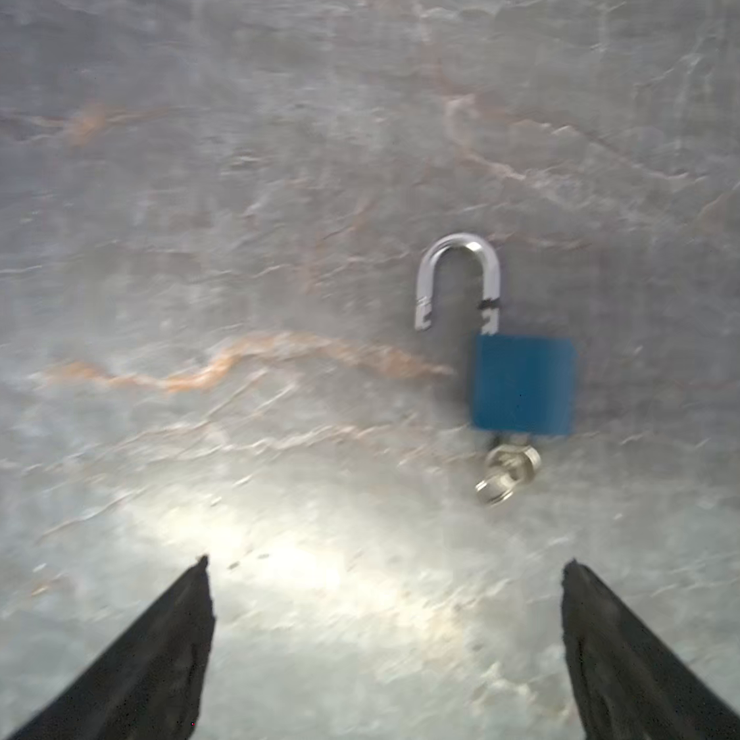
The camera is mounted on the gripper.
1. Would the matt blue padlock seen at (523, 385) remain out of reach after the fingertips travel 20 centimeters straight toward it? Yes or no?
no
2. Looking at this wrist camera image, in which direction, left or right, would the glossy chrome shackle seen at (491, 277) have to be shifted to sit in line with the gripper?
left
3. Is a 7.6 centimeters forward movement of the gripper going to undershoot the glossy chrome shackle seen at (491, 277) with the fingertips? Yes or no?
yes
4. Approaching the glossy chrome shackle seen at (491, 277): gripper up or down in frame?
up
